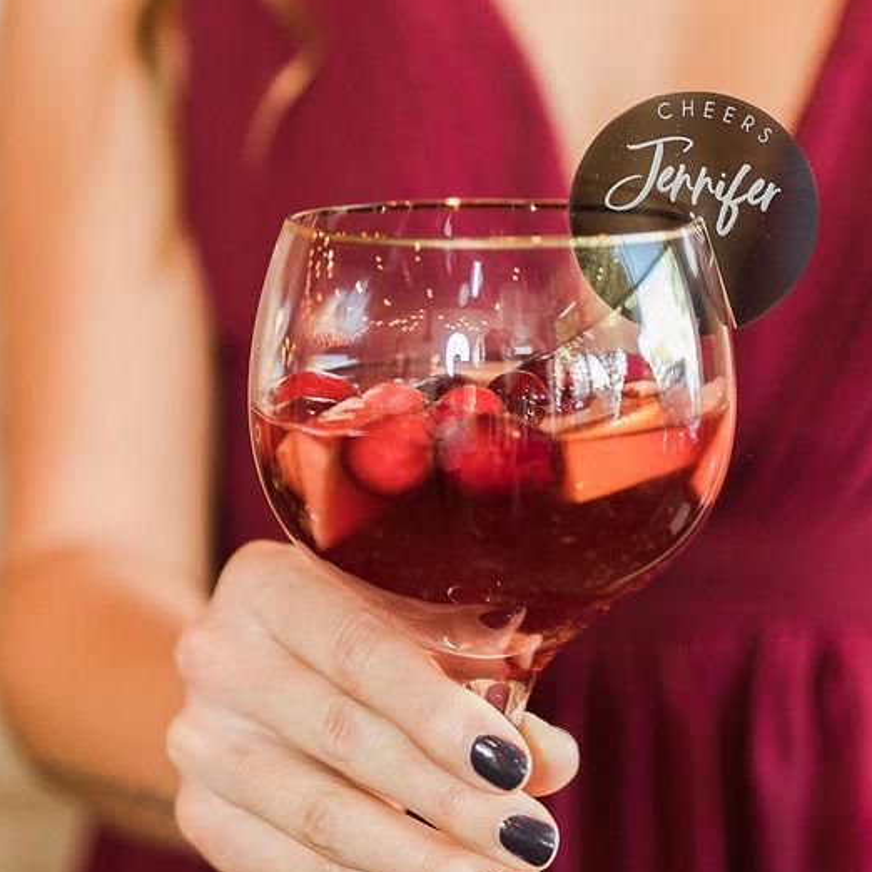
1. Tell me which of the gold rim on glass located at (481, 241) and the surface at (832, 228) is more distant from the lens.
surface at (832, 228)
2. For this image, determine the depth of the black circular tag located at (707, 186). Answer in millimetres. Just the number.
463
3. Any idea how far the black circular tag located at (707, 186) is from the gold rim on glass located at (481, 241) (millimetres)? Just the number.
57
